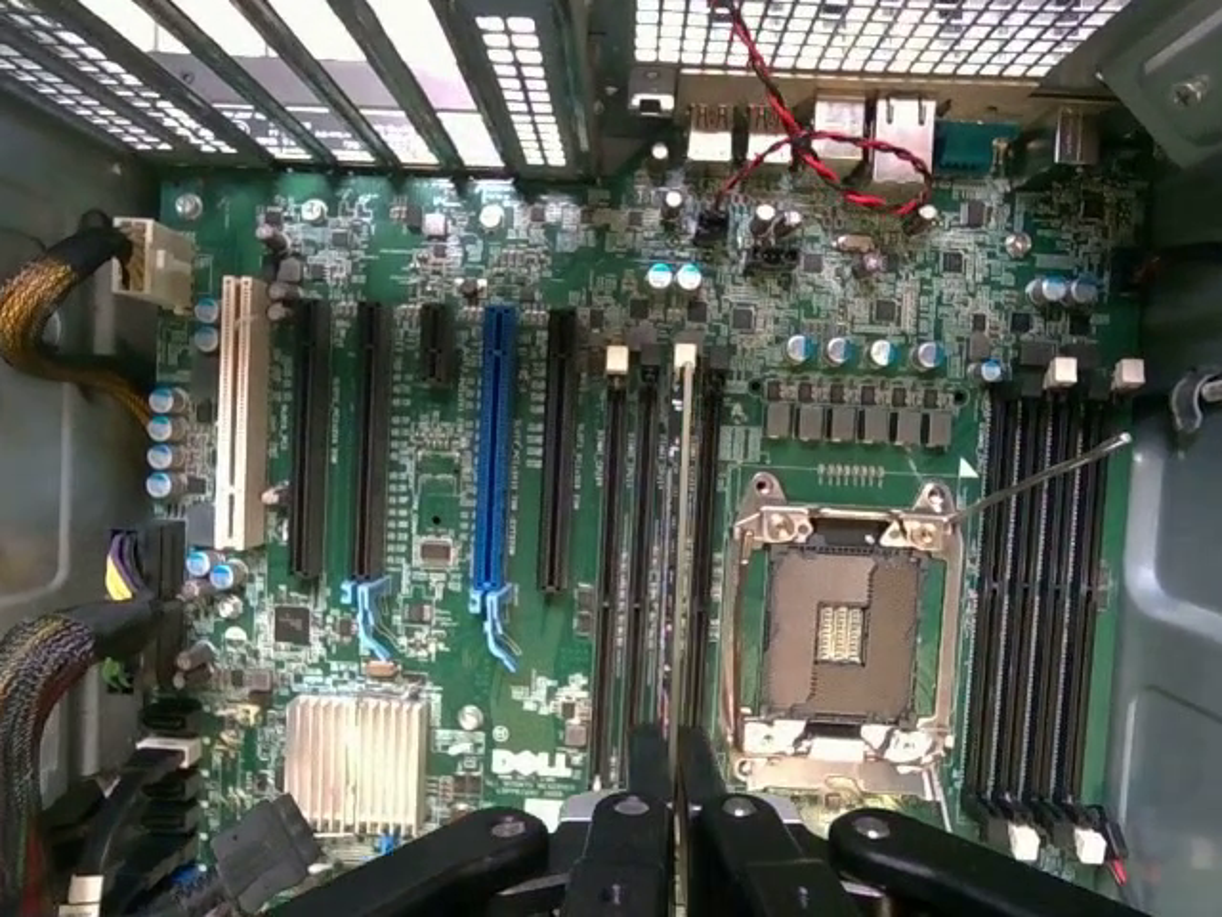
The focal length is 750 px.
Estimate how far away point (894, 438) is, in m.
0.24
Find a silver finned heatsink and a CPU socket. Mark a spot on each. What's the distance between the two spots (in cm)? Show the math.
Silver finned heatsink: pixel (358, 761), depth: about 24.6 cm
CPU socket: pixel (841, 631), depth: about 24.7 cm
Offset across the image: about 16.5 cm
Depth offset = 24.7 - 24.6 = 0.1 cm
Total distance = sqrt(offset across the image^2 + depth offset^2) = sqrt(16.5^2 + 0.1^2) = 16.5 cm
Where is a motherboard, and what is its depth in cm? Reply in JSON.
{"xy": [575, 230], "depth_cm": 24.5}
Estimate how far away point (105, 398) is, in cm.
23.5
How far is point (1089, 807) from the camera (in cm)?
24.2
